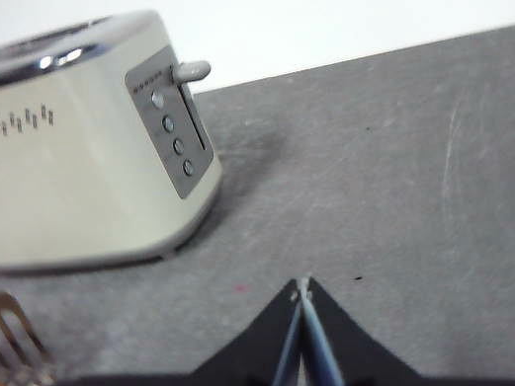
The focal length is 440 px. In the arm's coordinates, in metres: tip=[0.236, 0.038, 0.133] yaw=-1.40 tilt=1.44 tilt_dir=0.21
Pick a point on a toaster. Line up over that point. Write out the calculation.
Toaster: pixel (78, 155)
Going straight down, the gripper lands: below the image
Offset right in the image ≈ -0.170 m
Offset up in the image ≈ 0.209 m
Image right, in the arm's axes = (cos(yaw), sin(yaw)) = (cos(-1.40), sin(-1.40)) = (0.170, -0.985)
Image up, in the arm's axes = (-sin(yaw), cos(yaw)) = (0.985, 0.170)
Move = offset right * image right + offset up * image up = -0.170 * (0.170, -0.985) + 0.209 * (0.985, 0.170) = (0.177, 0.203) m
New position = tip + move = (0.236, 0.038) + (0.177, 0.203) = (0.413, 0.241) m
Length of the move = sqrt(0.177^2 + 0.203^2) = 0.269 m
Lined up to begin with (within 0.02 m)? 0.269 >= 0.02, so no
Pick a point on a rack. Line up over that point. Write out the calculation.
Rack: pixel (9, 338)
Going straight down, the gripper lands: below the image
Offset right in the image ≈ -0.238 m
Offset up in the image ≈ 0.135 m
Image right, in the arm's axes = (cos(yaw), sin(yaw)) = (cos(-1.40), sin(-1.40)) = (0.170, -0.985)
Image up, in the arm's axes = (-sin(yaw), cos(yaw)) = (0.985, 0.170)
Move = offset right * image right + offset up * image up = -0.238 * (0.170, -0.985) + 0.135 * (0.985, 0.170) = (0.093, 0.257) m
New position = tip + move = (0.236, 0.038) + (0.093, 0.257) = (0.329, 0.295) m
Length of the move = sqrt(0.093^2 + 0.257^2) = 0.273 m
Lined up to begin with (within 0.02 m)? 0.273 >= 0.02, so no
